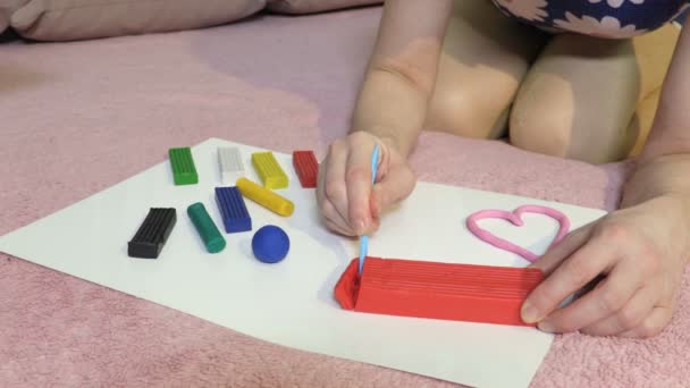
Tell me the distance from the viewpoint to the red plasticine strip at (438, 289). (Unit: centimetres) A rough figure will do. About 80 centimetres
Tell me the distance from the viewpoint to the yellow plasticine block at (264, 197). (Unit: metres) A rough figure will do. About 0.95 metres
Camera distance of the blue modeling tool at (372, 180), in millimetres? About 876 millimetres
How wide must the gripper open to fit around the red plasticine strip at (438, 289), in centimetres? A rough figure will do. About 4 centimetres
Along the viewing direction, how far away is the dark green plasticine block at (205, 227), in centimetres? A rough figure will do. About 88 centimetres
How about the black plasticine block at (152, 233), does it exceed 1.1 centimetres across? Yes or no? Yes
